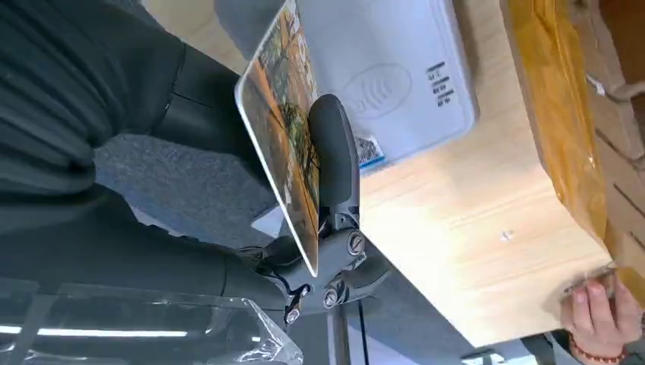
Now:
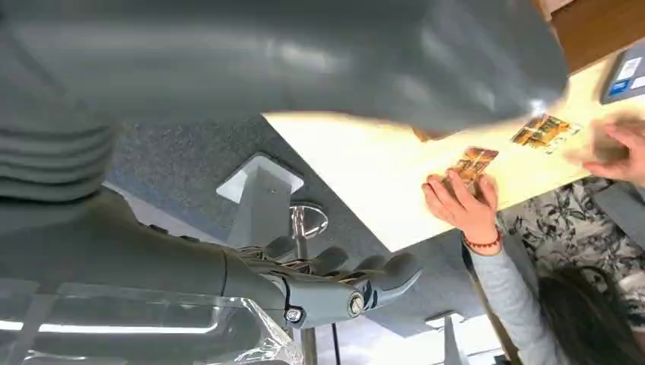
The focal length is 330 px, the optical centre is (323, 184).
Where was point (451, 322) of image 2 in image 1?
[490, 361]
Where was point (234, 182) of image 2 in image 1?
[273, 218]
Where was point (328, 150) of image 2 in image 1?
[431, 258]
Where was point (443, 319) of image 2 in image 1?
[481, 359]
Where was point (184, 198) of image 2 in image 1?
[218, 230]
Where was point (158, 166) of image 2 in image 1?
[194, 199]
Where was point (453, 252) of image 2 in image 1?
hidden
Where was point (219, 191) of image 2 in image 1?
[254, 225]
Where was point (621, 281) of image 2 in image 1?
out of view
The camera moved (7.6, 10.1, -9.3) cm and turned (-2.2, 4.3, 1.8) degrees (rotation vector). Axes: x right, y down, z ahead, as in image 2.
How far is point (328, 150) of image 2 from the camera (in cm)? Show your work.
In image 1: (431, 258)
Lens distortion: small
Corrected for the turn = (431, 258) rotated by (2.2, -4.3, -1.8) degrees = (405, 240)
Disparity in y = 240 - 150 = 90 px
Pixels from centre = 240 - 184 = 56 px
Depth = (focal length × move down - pixels from centre × move ahead) / disparity = (330 × 10.1 - 56 × (-9.3)) / 90 = (3333 - (-520.8)) / 90 = 3853.8 / 90 = 42.8 cm
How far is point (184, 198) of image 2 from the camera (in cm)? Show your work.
In image 1: (218, 230)
Lens distortion: small
Corrected for the turn = (218, 230) rotated by (2.2, -4.3, -1.8) degrees = (192, 222)
Disparity in y = 222 - 198 = 24 px
Pixels from centre = 222 - 184 = 38 px
Depth = (focal length × move down - pixels from centre × move ahead) / disparity = (330 × 10.1 - 38 × (-9.3)) / 24 = (3333 - (-353.4)) / 24 = 3686.4 / 24 = 153.6 cm
